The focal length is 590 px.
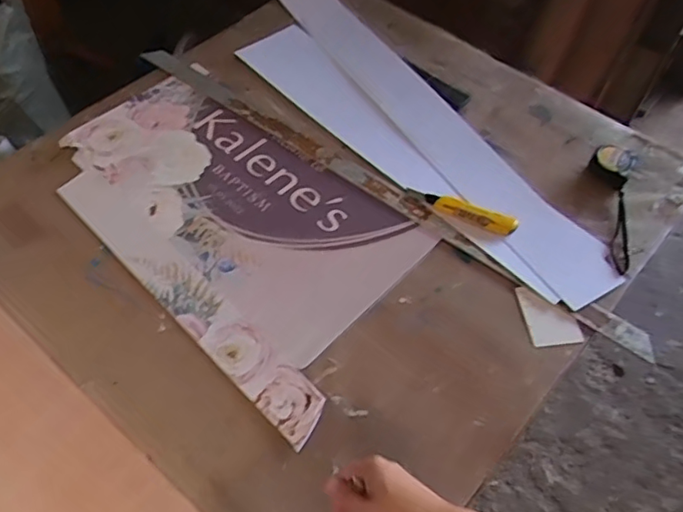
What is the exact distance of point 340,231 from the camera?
0.917m

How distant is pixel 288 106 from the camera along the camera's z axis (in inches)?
41.61

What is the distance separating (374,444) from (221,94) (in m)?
0.685

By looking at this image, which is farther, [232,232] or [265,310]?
[232,232]

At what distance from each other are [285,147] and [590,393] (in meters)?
1.113

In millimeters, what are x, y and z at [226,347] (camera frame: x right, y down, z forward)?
(-155, 123, 791)

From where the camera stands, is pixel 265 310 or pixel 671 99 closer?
pixel 265 310

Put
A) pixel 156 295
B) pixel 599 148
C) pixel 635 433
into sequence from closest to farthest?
pixel 156 295
pixel 599 148
pixel 635 433

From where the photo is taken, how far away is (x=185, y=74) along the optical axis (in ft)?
3.612

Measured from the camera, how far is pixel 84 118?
1078mm

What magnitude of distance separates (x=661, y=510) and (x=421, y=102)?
1.154m

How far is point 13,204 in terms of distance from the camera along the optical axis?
92.6cm

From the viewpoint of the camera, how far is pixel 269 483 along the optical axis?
2.299 ft

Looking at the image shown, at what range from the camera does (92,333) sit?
812 mm

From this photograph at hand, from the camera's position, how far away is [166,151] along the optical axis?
3.283 ft

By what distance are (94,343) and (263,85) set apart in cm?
56.0

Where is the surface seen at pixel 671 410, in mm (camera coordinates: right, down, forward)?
(881, 411, 1562)

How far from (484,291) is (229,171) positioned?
0.457 m

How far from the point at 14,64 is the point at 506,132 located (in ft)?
3.665

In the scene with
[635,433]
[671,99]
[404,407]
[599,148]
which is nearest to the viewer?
[404,407]

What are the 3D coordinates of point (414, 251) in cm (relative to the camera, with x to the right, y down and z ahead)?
(11.2, -0.8, 89.2)

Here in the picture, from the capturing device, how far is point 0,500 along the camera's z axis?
0.668 m

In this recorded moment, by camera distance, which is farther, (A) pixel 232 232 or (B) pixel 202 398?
(A) pixel 232 232
